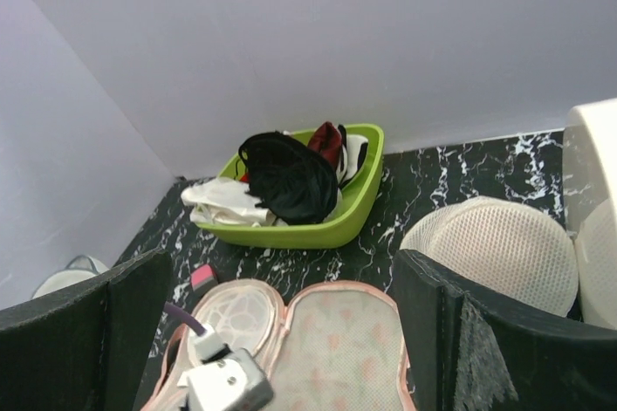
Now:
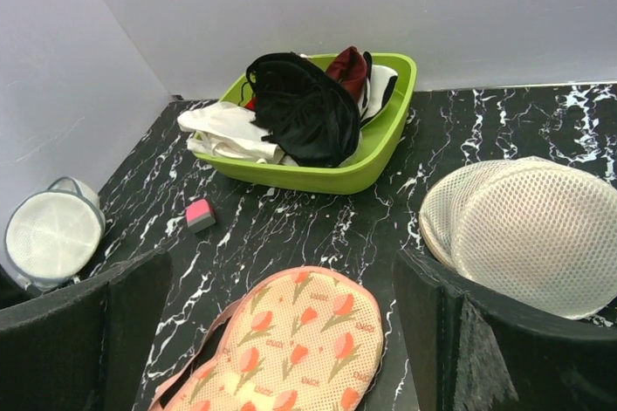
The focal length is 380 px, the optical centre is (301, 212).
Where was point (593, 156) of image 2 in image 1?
[542, 193]
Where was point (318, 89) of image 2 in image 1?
[300, 159]
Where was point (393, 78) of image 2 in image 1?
[364, 144]
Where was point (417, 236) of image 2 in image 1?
hidden
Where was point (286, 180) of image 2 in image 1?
[279, 240]
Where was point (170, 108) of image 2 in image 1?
[174, 188]
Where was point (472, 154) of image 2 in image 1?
[441, 202]
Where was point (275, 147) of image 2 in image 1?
[267, 212]
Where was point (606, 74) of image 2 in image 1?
[545, 124]
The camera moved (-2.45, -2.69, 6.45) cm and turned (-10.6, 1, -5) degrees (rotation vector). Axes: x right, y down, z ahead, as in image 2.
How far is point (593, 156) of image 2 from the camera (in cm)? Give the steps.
In image 1: (542, 193)
Lens distortion: small
Corrected for the turn = (542, 193) rotated by (10.6, -1, 5) degrees = (542, 143)
Parallax in x = 542 − 593 = -51 px
Pixels from centre = 542 − 301 = 241 px
Depth = (focal length × move right − pixels from centre × move ahead) / parallax = (380 × (-2.45) − 241 × 6.45) / (-51) = (-931 − 1554.45) / (-51) = -2485.45 / (-51) = 48.7 cm
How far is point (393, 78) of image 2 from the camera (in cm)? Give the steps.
In image 1: (364, 144)
Lens distortion: small
Corrected for the turn = (364, 144) rotated by (10.6, -1, 5) degrees = (369, 74)
Parallax in x = 369 − 393 = -24 px
Pixels from centre = 369 − 301 = 68 px
Depth = (focal length × move right − pixels from centre × move ahead) / parallax = (380 × (-2.45) − 68 × 6.45) / (-24) = (-931 − 438.6) / (-24) = -1369.6 / (-24) = 57.1 cm
